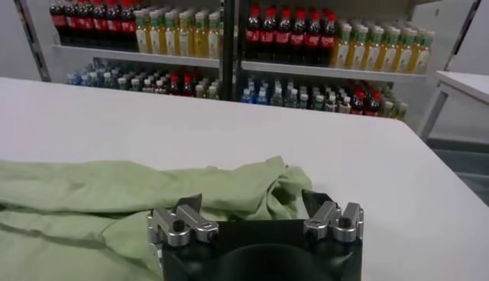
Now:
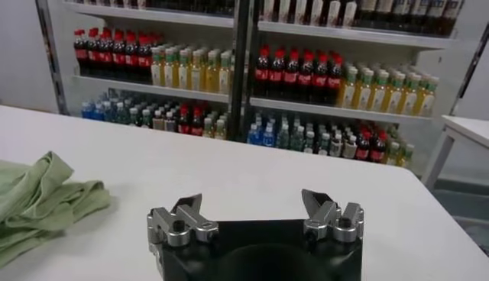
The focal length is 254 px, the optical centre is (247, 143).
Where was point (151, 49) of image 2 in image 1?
[134, 12]
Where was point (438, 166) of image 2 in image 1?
[431, 123]
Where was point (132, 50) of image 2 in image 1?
[114, 15]
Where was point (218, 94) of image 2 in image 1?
[209, 59]
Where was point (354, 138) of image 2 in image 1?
[348, 99]
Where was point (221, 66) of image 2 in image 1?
[210, 28]
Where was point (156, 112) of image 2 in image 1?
[145, 81]
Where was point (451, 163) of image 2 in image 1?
[445, 121]
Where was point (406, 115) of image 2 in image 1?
[401, 73]
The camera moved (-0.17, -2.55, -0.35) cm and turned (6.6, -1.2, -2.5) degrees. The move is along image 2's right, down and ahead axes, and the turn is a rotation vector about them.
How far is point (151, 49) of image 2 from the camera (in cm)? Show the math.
Same point in image 1: (134, 12)
Lens distortion: small
Corrected for the turn = (134, 12) rotated by (-6.6, 1.2, 2.5) degrees = (151, 44)
Disparity in y = 44 - 49 = -5 px, too small to triangulate
Depth by eye: about 131.5 cm
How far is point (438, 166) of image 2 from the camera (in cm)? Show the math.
Same point in image 1: (431, 123)
Lens distortion: small
Corrected for the turn = (431, 123) rotated by (-6.6, 1.2, 2.5) degrees = (439, 160)
Disparity in y = 160 - 166 = -6 px, too small to triangulate
Depth by eye: about 110.7 cm
